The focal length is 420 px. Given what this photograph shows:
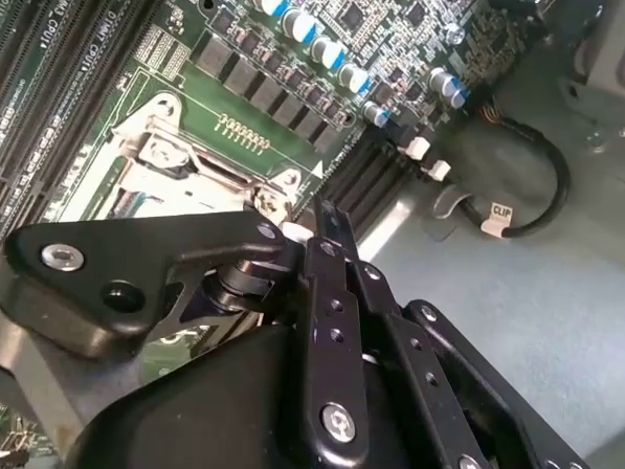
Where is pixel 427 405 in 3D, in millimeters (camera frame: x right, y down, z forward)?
(20, 30, 73)

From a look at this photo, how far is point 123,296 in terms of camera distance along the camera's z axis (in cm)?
7.0

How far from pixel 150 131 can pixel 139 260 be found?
0.218 feet

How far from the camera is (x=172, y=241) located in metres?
0.087

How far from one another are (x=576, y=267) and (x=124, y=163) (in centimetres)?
16.1

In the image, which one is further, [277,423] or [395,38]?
[395,38]

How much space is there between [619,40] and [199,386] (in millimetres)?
151

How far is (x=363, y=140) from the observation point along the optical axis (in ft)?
0.551

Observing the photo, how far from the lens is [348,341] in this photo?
83mm

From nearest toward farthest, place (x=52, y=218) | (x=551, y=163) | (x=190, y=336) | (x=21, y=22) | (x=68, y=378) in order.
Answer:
(x=68, y=378)
(x=21, y=22)
(x=52, y=218)
(x=551, y=163)
(x=190, y=336)

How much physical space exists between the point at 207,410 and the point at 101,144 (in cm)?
9.7

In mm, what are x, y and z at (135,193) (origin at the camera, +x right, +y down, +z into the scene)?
(-58, -14, 135)

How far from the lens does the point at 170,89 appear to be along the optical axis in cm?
12.6

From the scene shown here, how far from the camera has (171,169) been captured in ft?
0.445

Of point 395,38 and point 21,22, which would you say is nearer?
point 21,22

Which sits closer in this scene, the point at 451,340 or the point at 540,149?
the point at 451,340

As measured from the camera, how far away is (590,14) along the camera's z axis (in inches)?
5.83

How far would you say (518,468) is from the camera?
0.257 ft

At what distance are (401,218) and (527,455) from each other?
0.456 ft

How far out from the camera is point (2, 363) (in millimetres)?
67

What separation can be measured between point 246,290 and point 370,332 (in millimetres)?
33

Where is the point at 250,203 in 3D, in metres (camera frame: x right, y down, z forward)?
(-0.024, -0.012, 0.159)

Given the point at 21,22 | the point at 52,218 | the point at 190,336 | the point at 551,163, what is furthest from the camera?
the point at 190,336
